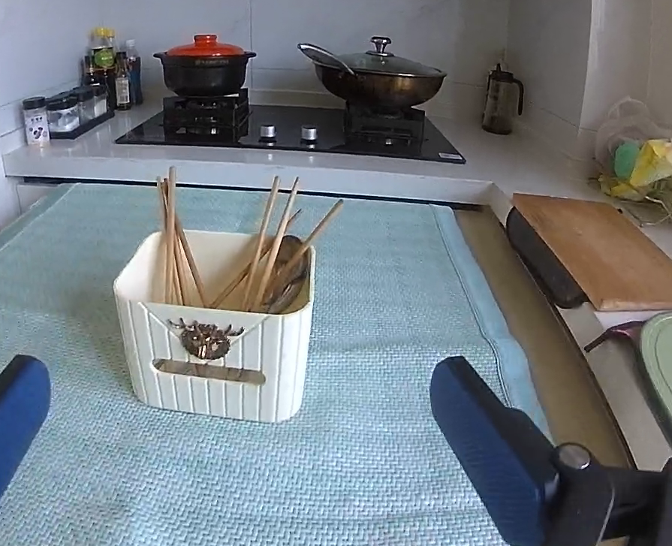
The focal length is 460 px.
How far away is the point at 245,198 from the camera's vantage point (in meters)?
0.81

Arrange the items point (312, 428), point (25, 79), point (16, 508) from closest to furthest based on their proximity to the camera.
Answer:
point (16, 508) → point (312, 428) → point (25, 79)

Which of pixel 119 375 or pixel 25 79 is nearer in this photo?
pixel 119 375

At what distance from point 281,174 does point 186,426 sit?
54.5 centimetres

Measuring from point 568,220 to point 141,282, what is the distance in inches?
24.10

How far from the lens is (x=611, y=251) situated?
0.58m

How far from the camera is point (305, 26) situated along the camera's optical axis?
1.20 metres

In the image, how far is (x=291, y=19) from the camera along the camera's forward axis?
1184 mm

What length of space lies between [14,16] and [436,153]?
99.6cm

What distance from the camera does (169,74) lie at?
0.97 m

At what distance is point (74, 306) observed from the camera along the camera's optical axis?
49.9cm

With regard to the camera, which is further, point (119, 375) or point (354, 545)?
point (119, 375)

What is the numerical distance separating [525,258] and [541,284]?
7.3 cm

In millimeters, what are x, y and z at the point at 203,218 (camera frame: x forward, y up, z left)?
(733, 88, 218)

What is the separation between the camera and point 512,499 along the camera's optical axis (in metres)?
0.09

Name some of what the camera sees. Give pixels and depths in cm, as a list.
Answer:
- wooden board (607, 254): 56.8 cm
- dark metal spoon (291, 265): 42.9 cm
- cream ribbed utensil holder (216, 348): 35.0 cm
- lidded wok (378, 77): 90.7 cm
- black hob (291, 134): 99.7 cm
- red-lidded pot (205, 66): 94.2 cm

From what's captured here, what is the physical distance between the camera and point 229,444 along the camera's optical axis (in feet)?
1.22

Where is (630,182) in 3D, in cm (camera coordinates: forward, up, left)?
(75.7, 15.1, -58.7)
